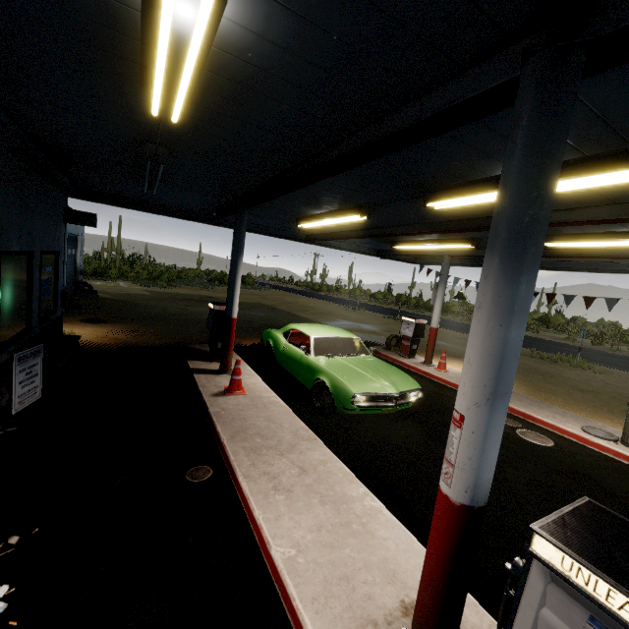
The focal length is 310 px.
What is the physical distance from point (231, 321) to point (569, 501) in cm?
684

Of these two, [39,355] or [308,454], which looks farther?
[39,355]

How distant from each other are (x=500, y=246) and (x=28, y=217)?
753 centimetres

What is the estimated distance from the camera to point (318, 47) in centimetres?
211

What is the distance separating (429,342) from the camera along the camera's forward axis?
36.7 feet

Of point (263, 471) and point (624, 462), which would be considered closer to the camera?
point (263, 471)

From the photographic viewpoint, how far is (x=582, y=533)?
1537mm

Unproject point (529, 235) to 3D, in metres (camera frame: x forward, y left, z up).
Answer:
(1.67, -1.14, 0.42)

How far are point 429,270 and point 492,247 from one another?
13.2 meters

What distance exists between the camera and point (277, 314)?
845 inches

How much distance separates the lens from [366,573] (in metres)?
2.86

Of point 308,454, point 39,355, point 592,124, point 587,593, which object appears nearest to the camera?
point 587,593

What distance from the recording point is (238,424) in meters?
5.23

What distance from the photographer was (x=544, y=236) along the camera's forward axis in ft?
5.57

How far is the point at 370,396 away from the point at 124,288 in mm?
27116

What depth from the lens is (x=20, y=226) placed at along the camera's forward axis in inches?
210

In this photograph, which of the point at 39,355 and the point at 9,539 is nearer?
the point at 9,539

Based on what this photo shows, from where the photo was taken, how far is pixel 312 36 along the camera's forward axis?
2023mm

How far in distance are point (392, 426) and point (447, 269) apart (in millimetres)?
6554

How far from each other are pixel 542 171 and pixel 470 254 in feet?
30.4

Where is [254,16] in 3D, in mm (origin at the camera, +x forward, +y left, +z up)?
(1921, 369, 1822)

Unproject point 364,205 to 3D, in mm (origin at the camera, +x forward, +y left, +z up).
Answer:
(6266, -989, 2164)

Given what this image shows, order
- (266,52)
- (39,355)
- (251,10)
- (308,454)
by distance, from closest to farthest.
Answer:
(251,10) < (266,52) < (308,454) < (39,355)
